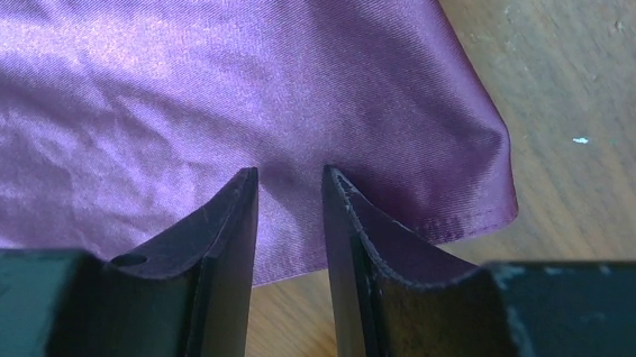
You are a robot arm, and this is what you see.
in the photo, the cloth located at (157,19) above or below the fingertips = above
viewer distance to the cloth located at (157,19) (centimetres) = 14.6
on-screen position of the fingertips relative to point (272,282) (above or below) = above
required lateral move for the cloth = left
